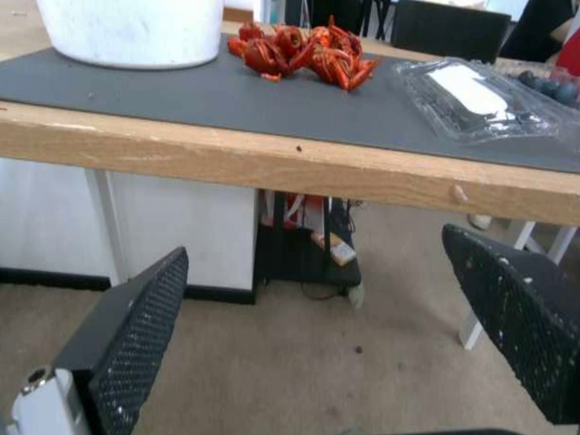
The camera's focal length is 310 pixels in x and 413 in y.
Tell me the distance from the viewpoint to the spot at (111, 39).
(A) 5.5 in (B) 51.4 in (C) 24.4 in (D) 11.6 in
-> (D) 11.6 in
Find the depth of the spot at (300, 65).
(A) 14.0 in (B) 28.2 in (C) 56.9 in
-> (A) 14.0 in
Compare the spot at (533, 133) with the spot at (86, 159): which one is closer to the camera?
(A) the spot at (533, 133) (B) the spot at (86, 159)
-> (B) the spot at (86, 159)
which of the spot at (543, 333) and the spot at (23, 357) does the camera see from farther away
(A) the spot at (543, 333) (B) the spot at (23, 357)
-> (B) the spot at (23, 357)
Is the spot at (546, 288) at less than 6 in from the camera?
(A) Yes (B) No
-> (A) Yes
